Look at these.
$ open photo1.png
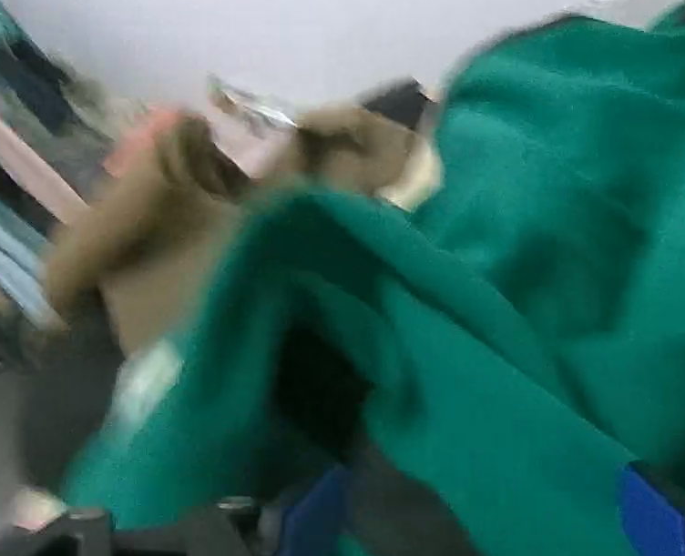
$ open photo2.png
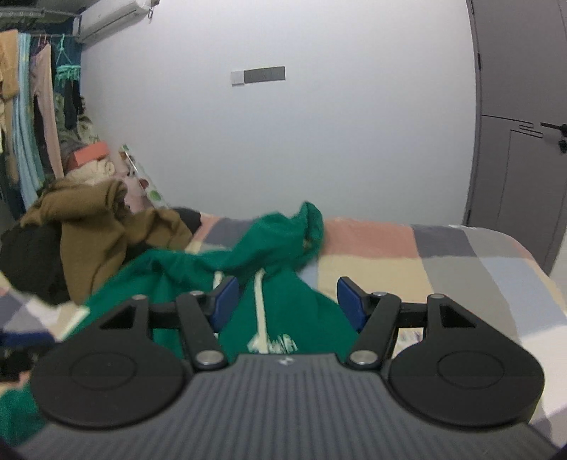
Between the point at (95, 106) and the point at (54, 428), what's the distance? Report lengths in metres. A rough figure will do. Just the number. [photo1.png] 1.7
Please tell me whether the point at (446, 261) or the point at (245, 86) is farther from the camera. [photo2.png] point at (245, 86)
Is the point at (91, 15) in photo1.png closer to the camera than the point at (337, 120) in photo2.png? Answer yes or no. no
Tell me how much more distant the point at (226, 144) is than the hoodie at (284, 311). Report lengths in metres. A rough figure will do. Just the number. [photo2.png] 1.2
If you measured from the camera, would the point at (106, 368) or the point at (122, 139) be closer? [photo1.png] point at (106, 368)
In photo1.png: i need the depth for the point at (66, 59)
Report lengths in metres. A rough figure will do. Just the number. 2.3
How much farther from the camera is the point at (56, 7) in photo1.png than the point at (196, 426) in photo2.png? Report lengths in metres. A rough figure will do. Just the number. 2.1
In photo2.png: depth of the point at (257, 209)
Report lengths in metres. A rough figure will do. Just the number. 1.7
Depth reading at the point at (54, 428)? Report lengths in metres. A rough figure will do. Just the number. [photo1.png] 0.7
